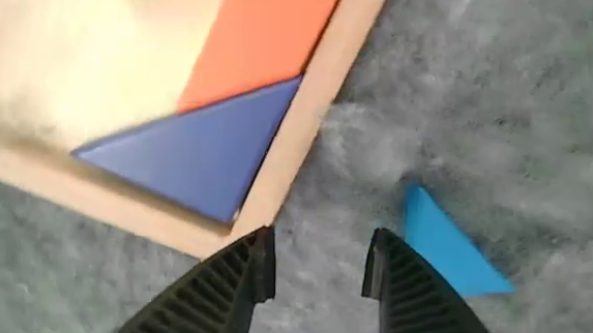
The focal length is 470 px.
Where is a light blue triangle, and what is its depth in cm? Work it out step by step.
Location: (445, 246)
Endpoints: (402, 202), (487, 293)
Apparent size = √((487 − 402)² + (293 − 202)²) = 125 px
Physical size ≈ 3.9 cm
Distance from the camera = focal length × physical size / apparent size = 470 × 3.9 / 125 = 14.7 cm
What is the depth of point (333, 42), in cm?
12.2
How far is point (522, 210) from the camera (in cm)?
14.6
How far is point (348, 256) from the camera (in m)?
0.151
